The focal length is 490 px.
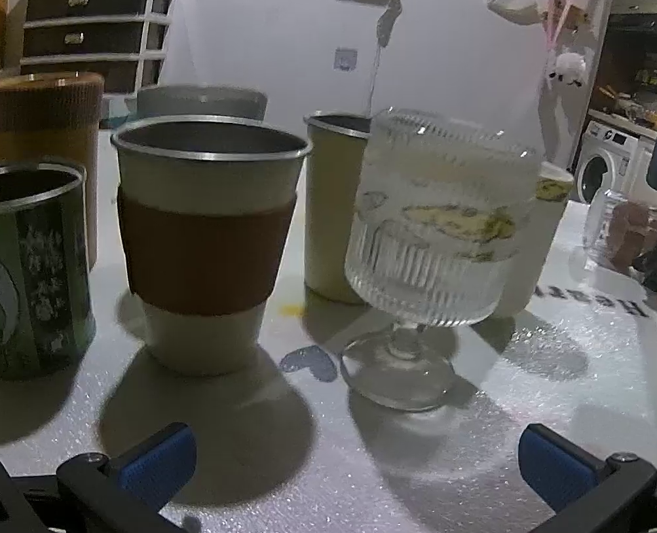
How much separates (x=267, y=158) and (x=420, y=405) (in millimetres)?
126

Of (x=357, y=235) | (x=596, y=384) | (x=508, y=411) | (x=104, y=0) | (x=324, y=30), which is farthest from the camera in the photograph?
(x=324, y=30)

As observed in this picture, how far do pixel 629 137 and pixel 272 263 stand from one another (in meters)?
2.878

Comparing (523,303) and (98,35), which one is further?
(98,35)

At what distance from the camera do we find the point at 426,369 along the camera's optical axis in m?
0.232

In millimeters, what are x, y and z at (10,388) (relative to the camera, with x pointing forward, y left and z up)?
(178, 141, -49)

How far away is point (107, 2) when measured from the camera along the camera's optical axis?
87.2 centimetres

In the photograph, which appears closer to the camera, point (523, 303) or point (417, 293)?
point (417, 293)

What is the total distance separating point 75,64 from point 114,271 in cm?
89.4

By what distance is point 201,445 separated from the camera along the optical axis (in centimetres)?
17.4

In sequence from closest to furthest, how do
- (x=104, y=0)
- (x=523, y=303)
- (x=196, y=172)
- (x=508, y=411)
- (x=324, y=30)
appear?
1. (x=196, y=172)
2. (x=508, y=411)
3. (x=523, y=303)
4. (x=104, y=0)
5. (x=324, y=30)

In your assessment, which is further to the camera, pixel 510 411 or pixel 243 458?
pixel 510 411

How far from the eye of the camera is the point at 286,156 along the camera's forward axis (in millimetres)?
171

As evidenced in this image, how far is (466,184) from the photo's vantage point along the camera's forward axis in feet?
0.527

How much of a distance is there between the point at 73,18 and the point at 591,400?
3.754 feet

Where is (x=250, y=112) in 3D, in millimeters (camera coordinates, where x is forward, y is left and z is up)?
(247, 41, 82)

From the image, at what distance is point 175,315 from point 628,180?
2825 millimetres

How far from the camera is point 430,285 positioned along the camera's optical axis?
17.6 cm

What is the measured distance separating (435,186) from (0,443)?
0.190 metres

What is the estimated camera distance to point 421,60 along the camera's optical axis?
1124 mm

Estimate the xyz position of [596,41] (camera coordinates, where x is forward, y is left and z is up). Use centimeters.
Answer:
(105.9, -69.2, 61.9)

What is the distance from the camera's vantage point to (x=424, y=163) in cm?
16.3

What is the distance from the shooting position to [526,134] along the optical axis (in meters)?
1.185
